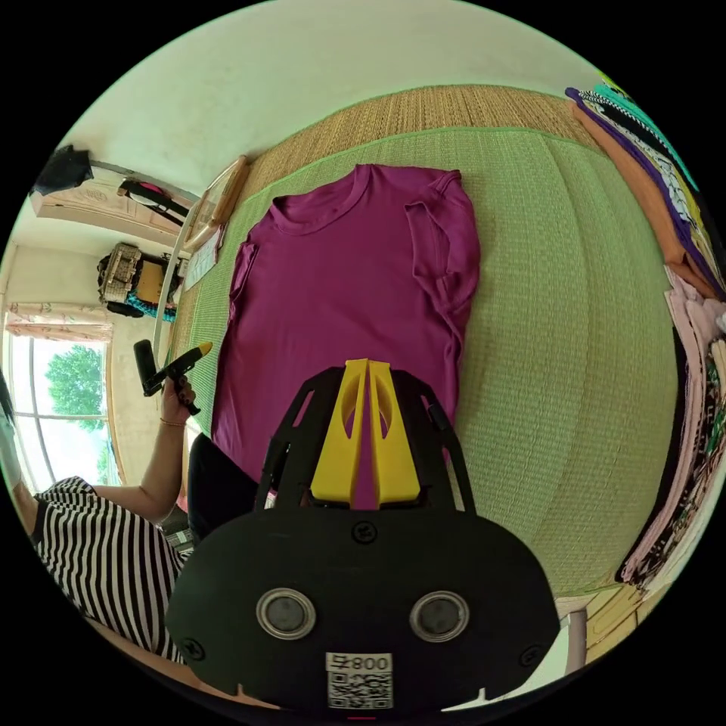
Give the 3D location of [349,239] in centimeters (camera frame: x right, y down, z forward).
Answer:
(-2.8, -21.2, 31.7)

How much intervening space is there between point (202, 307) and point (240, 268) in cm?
28.5

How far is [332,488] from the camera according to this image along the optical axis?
0.060 meters

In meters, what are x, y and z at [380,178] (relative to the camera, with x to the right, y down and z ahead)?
(0.026, -0.330, 0.286)

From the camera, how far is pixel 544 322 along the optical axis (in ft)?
0.614

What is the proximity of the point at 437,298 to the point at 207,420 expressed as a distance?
2.158 feet

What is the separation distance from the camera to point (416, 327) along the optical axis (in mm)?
260

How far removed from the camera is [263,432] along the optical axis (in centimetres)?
38.5

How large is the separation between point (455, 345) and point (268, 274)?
1.309ft

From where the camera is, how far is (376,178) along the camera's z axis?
287mm

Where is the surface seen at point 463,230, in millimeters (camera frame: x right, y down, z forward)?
(125, -176, 223)

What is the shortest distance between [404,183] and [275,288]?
310 mm

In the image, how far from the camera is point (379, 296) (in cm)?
28.6

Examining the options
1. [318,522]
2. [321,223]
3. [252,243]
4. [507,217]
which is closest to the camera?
[318,522]

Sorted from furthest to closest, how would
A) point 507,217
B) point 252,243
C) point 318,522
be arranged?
point 252,243
point 507,217
point 318,522

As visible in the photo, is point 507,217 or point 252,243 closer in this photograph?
point 507,217

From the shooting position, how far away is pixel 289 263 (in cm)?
37.8

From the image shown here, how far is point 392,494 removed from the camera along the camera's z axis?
5.9 centimetres

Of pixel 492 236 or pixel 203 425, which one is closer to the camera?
pixel 492 236

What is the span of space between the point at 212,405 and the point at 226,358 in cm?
14.9

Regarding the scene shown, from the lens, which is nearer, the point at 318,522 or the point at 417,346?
the point at 318,522

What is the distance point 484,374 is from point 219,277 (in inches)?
28.79

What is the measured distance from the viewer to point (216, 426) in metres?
0.478
